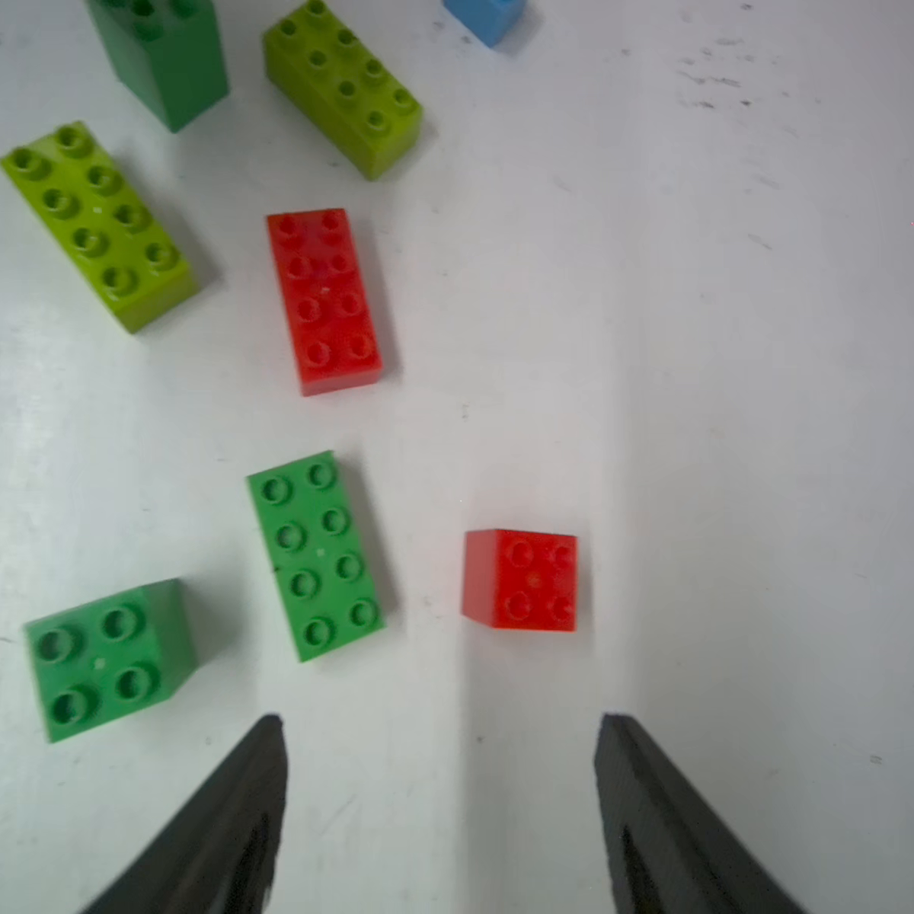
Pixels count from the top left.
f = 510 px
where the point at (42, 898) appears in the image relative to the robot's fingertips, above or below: Below
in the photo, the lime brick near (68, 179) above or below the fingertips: Above
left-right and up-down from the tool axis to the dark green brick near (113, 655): Left: 9.4cm, down: 2.7cm
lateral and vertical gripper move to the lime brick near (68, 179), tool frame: Left: 13.4cm, up: 8.8cm
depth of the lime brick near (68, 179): 18.4cm
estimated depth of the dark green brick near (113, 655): 14.8cm
